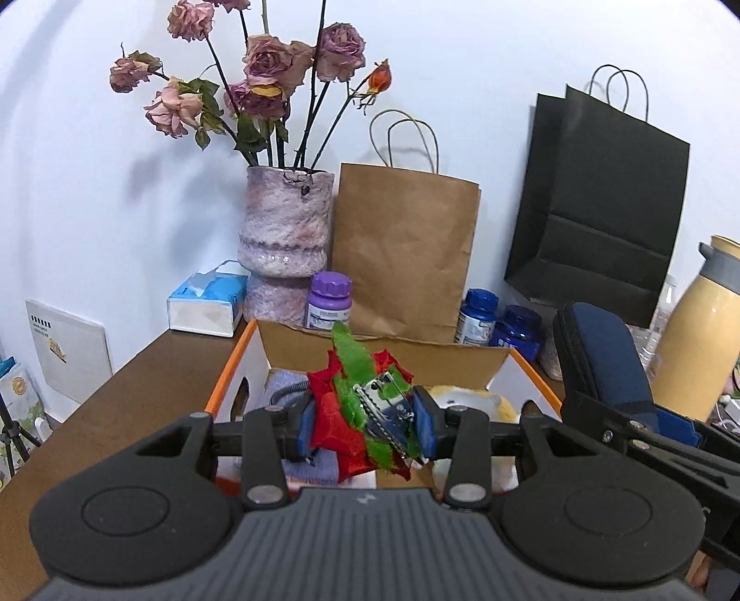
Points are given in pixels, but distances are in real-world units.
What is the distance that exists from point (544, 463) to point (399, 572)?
4.5cm

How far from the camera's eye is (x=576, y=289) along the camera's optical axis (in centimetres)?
43.6

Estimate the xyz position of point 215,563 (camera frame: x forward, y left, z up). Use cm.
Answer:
(3.8, 2.3, -3.9)

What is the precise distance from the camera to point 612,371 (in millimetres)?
138

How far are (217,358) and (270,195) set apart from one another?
0.222 m

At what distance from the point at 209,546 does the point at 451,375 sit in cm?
41.3

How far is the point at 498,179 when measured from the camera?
0.503 metres

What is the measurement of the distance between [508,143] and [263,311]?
467 mm

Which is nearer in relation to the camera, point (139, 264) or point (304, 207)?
point (304, 207)

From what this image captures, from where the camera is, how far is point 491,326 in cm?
52.6

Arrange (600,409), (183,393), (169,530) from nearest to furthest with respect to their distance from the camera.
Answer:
(169,530)
(600,409)
(183,393)

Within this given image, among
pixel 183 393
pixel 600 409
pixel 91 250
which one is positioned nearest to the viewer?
pixel 600 409

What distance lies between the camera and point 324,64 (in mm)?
305

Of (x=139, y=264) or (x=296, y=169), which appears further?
(x=139, y=264)

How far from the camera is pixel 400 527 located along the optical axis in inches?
1.98

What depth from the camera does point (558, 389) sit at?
47.7 centimetres

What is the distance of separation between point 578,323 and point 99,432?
0.402 meters

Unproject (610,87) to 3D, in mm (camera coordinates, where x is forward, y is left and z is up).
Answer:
(404, -432, 394)

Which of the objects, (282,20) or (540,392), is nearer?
(540,392)

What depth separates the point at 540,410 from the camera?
0.333 meters

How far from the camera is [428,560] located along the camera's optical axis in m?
0.042

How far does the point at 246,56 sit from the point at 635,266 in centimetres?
59.7

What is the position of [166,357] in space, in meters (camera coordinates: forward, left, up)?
(0.391, 0.262, -0.064)
